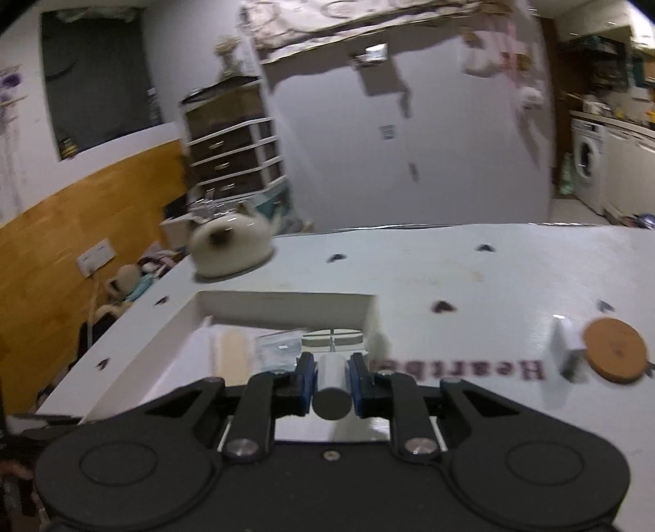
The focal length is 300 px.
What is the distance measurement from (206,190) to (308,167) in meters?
0.46

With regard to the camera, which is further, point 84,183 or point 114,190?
point 114,190

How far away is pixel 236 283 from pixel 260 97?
0.99 m

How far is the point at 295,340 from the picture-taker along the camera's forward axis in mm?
345

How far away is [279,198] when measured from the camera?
1260mm

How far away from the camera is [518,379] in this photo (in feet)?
0.82

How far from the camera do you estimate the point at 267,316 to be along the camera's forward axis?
1.314 feet

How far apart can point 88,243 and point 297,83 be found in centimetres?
106.4

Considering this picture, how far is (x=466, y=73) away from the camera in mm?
854

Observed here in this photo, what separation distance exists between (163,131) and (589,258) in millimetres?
1713

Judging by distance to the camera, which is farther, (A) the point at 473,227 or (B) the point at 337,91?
(B) the point at 337,91

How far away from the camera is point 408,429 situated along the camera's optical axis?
0.06 metres

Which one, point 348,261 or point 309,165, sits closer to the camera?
point 348,261

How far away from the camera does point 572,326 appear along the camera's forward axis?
0.786 feet

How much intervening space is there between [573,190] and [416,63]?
2556 millimetres

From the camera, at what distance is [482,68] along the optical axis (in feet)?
2.69

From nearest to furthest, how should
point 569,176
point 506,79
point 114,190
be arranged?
point 506,79 < point 114,190 < point 569,176

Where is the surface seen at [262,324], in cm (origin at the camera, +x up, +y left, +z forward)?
(-5.6, 9.9, 41.0)

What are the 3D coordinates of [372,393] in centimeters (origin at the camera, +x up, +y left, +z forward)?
(-3.4, -1.2, 9.1)

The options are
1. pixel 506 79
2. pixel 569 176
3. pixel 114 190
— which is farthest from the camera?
pixel 569 176

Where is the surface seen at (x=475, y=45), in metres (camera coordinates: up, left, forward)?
(0.875, -0.521, 0.767)

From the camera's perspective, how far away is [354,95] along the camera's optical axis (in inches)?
40.85

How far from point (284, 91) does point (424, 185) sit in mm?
713
